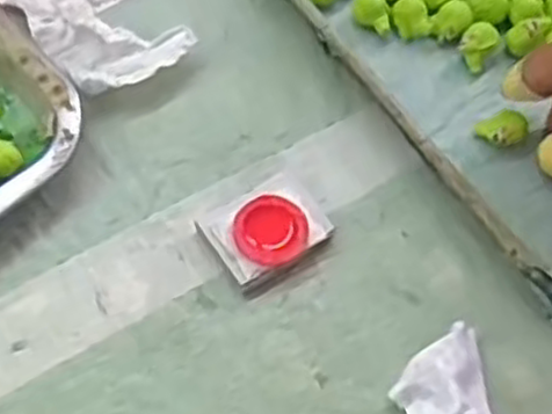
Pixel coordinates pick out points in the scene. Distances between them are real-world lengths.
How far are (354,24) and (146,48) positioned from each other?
4.01 inches

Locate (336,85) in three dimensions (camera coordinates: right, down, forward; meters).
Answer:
(0.028, -0.058, 0.415)

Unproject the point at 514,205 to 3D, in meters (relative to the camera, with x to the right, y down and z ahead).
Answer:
(0.106, 0.000, 0.389)

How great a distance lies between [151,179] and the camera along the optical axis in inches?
15.02

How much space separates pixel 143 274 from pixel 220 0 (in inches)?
5.91

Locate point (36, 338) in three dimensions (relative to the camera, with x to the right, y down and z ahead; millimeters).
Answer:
(-102, 56, 343)

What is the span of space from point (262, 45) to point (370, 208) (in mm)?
99

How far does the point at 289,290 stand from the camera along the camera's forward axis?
14.36 inches

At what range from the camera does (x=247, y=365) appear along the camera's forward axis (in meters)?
0.349

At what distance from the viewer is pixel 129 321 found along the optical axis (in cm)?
34.9

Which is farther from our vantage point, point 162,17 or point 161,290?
point 162,17

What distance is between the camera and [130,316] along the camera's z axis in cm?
35.1

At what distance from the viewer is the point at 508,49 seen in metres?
0.423

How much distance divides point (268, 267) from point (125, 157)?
8.7 centimetres

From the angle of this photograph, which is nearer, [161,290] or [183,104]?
[161,290]

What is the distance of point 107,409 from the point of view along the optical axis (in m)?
0.334

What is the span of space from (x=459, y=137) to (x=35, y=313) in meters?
0.209

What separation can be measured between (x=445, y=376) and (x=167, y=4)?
225mm

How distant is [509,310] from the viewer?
0.371 meters

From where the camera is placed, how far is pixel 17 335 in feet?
1.124
